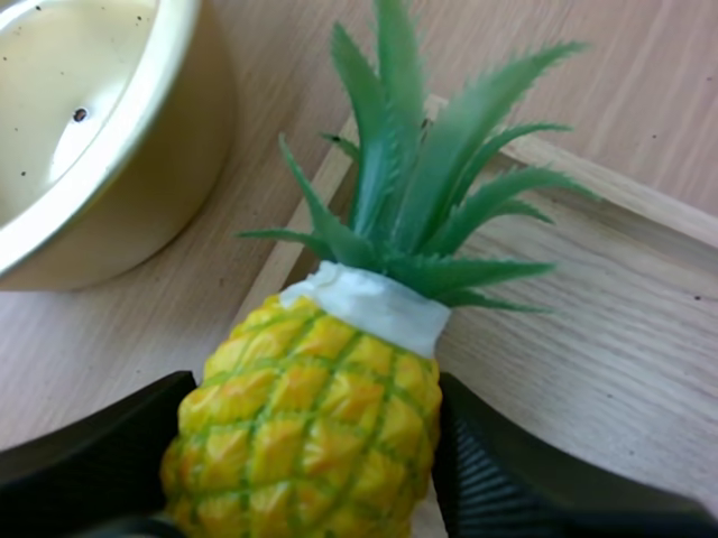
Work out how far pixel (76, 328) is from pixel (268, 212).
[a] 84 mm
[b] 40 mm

[a]

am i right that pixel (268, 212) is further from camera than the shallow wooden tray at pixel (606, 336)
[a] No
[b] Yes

[b]

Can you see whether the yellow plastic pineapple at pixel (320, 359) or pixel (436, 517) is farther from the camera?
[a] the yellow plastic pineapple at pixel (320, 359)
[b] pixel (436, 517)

[b]

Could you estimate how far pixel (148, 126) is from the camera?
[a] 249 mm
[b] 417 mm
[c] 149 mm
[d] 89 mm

[d]

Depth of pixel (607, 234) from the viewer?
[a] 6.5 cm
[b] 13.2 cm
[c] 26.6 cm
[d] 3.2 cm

[b]

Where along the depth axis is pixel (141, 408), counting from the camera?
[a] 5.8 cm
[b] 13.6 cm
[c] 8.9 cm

[c]

